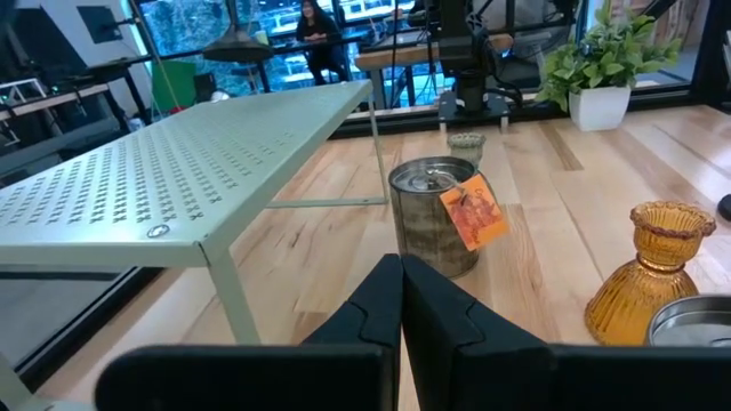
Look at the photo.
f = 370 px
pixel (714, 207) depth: 36 cm
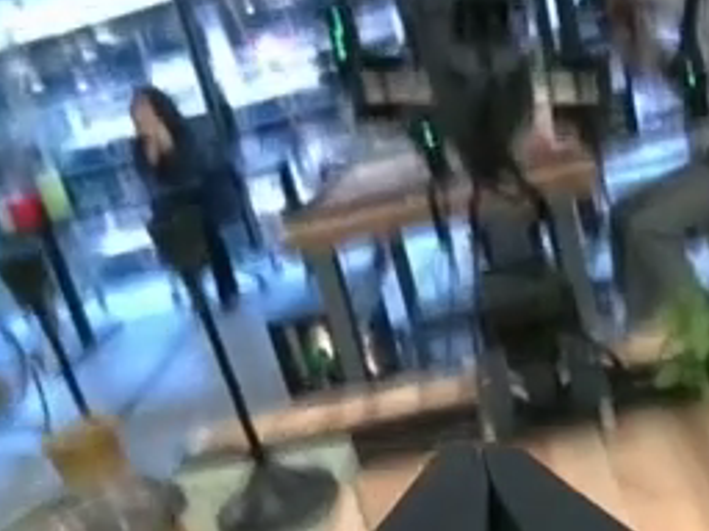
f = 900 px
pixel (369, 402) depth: 101 cm
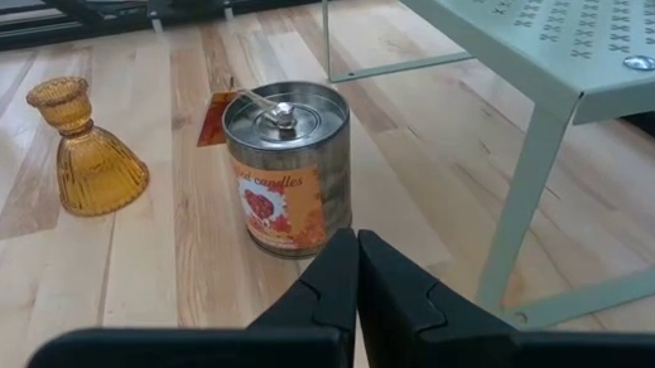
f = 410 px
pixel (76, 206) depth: 30 cm
